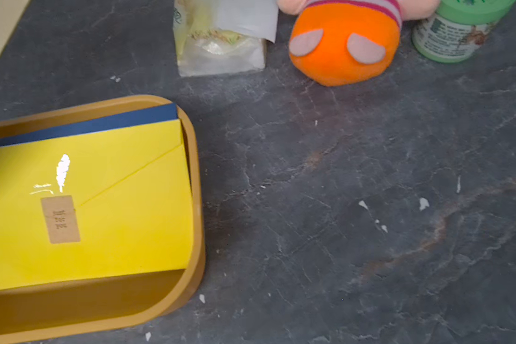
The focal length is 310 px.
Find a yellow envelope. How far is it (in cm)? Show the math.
Pixel: (18, 236)
Edge pixels: (48, 139), (70, 280)
Apparent size = √((70 - 48)² + (280 - 139)²) = 143 px
Real size ≈ 10.4 cm
Distance = focal length × real size / apparent size = 310 × 10.4 / 143 = 22.5 cm
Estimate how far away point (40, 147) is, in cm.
22.9
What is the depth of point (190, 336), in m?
0.244
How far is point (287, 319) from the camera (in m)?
0.240
